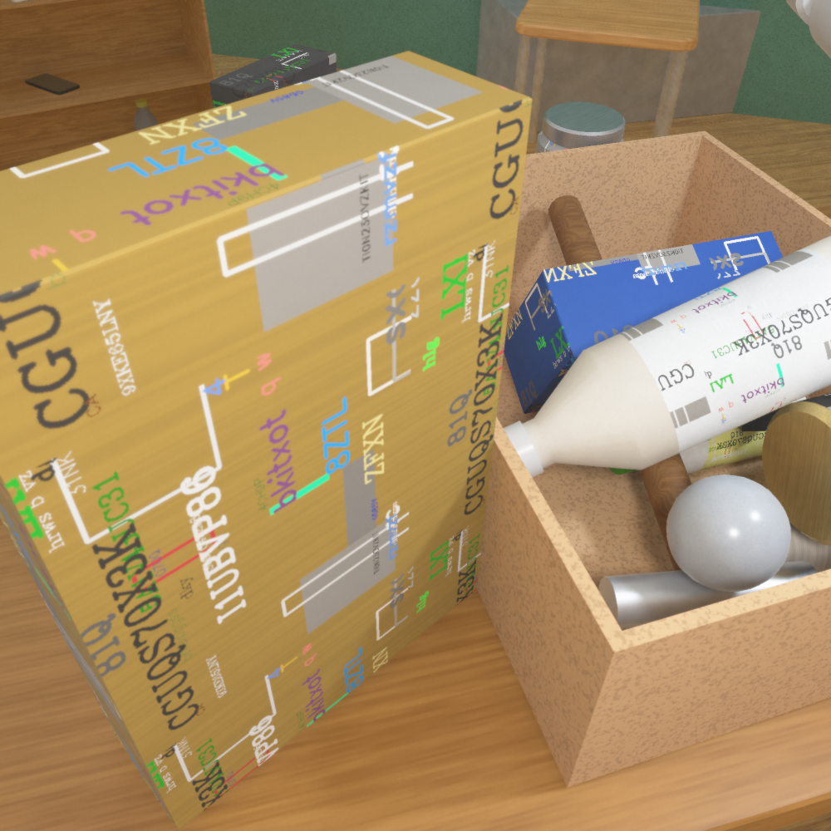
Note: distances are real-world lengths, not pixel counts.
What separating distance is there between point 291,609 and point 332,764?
10.6cm

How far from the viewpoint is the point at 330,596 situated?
341mm

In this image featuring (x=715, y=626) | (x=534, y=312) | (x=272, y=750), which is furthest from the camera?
(x=534, y=312)

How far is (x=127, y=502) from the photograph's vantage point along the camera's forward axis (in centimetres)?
23.0

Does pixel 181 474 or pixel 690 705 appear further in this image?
pixel 690 705

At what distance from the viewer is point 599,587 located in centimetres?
41.4

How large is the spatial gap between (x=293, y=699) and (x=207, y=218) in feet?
0.809

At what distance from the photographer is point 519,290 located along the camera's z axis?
2.216 feet

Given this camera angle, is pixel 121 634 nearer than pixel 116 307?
No

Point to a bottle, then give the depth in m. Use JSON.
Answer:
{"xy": [690, 371], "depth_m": 0.376}

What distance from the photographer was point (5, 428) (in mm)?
191

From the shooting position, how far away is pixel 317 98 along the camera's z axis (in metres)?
0.259

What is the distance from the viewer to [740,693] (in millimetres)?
362

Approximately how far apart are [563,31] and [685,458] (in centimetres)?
172.9

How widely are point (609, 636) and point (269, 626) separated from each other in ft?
0.440

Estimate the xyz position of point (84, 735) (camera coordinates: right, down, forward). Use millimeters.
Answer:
(-164, 159, 390)

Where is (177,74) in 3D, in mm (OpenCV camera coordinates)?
(-670, -960, 2217)

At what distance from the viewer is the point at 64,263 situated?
183 millimetres
